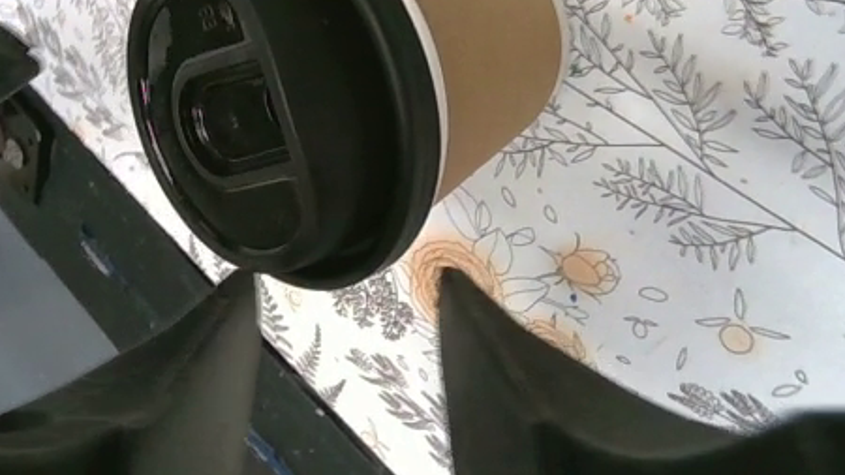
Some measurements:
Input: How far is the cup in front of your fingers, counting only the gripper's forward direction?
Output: 25 mm
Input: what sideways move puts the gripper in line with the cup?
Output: 3 mm to the left
